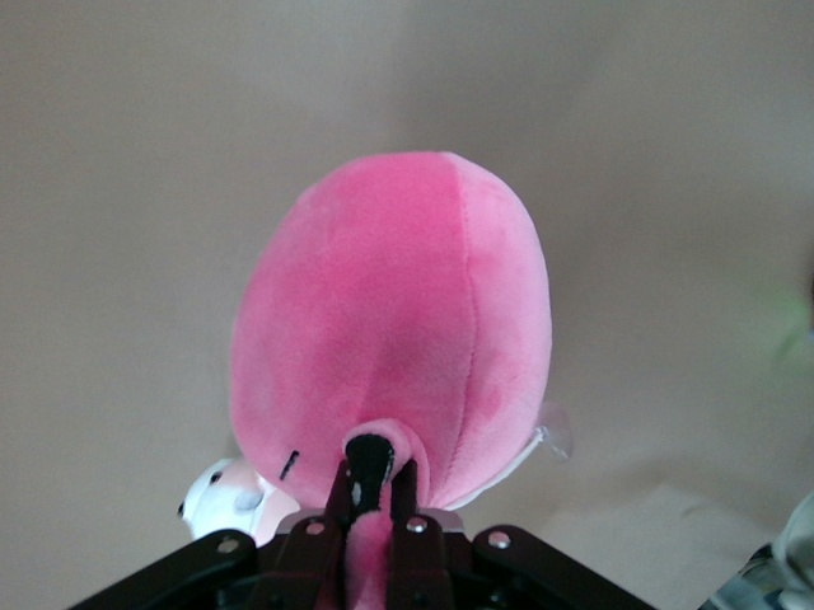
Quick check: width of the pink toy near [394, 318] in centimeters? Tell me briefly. 11.8cm wide.
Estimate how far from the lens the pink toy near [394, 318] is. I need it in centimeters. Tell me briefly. Its depth is about 15.7cm.
